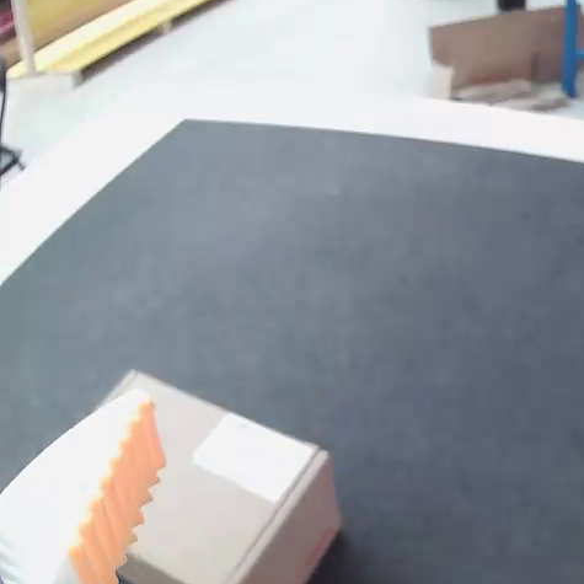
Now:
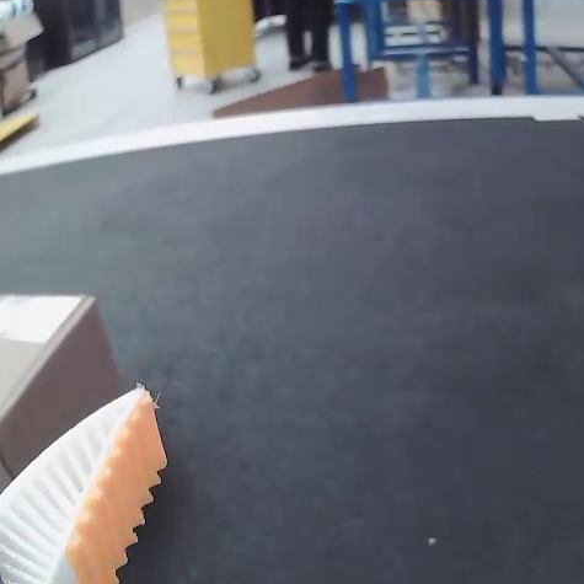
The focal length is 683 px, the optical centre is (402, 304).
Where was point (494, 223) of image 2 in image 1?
out of view
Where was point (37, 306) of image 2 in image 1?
[266, 445]
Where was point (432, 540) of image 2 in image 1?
out of view
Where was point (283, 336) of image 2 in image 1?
[493, 465]
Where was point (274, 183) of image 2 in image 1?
[503, 235]
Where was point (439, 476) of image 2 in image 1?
out of view
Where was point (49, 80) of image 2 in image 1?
out of view
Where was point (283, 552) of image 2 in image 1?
out of view
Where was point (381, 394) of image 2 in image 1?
[566, 556]
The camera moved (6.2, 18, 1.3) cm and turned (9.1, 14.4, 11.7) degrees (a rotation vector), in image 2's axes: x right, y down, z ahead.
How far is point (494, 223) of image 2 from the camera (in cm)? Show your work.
Same point in image 1: out of view, so can't triangulate
Depth ~ 62.7 cm
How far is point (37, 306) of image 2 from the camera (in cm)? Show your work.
Same point in image 1: (266, 445)
Lens distortion: too large to triangulate
Depth ~ 36.1 cm
